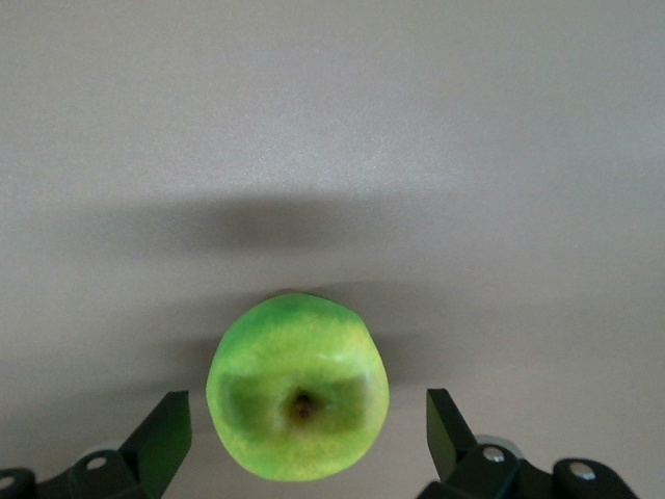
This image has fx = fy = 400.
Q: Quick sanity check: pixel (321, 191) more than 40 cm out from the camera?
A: No.
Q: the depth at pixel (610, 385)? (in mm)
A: 245 mm.
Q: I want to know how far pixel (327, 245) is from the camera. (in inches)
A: 8.6 in.
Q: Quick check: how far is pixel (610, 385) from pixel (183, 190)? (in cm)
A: 27.6 cm.
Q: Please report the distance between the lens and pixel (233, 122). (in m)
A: 0.207 m.
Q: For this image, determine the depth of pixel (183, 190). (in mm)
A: 209 mm.
